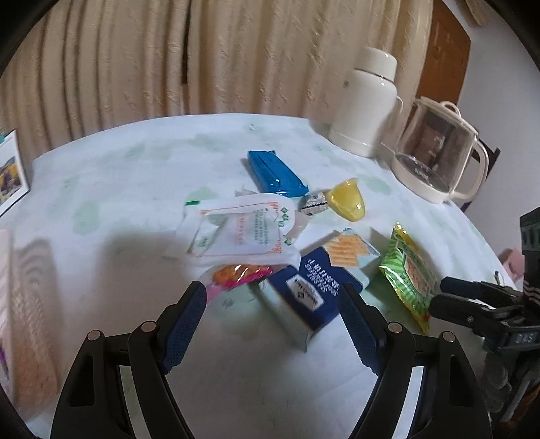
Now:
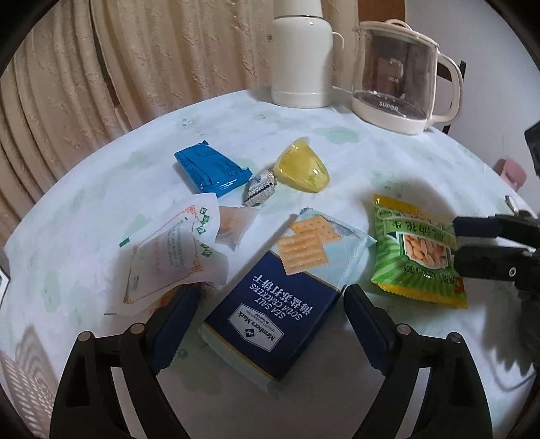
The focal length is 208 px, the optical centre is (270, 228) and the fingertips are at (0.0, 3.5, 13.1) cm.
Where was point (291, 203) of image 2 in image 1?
[333, 222]
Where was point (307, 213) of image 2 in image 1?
[350, 231]
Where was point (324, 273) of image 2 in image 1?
[355, 272]
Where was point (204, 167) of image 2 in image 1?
[275, 172]
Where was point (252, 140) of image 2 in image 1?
[309, 165]
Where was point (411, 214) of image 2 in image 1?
[415, 250]
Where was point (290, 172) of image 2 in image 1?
[339, 200]
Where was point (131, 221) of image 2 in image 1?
[196, 189]
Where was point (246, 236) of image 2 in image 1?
[301, 233]
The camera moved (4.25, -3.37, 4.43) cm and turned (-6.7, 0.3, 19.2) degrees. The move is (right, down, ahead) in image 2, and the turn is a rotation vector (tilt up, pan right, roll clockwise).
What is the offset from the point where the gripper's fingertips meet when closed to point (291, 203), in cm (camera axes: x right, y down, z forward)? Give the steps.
Match in image 1: (333, 222)
Lens distortion: too large to triangulate
Estimated depth ≈ 17.8 cm
Right of the camera = (x - centre x) · depth / focal length = (291 - 270) · 17.8 / 208 = 1.8 cm
Down from the camera = (y - centre y) · depth / focal length = (203 - 228) · 17.8 / 208 = -2.1 cm
Offset = (right, down, depth) - fingertips = (1.8, -2.1, 17.8) - (0.0, 3.5, 13.1) = (1.8, -5.6, 4.7) cm
Between the fingers? no
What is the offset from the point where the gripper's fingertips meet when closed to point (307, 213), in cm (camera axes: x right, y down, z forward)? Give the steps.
Match in image 1: (350, 231)
Lens distortion: too large to triangulate
Estimated depth ≈ 14.9 cm
Right of the camera = (x - centre x) · depth / focal length = (307 - 270) · 14.9 / 208 = 2.7 cm
Down from the camera = (y - centre y) · depth / focal length = (213 - 228) · 14.9 / 208 = -1.1 cm
Offset = (right, down, depth) - fingertips = (2.7, -1.1, 14.9) - (0.0, 3.5, 13.1) = (2.7, -4.6, 1.8) cm
Between the fingers? no
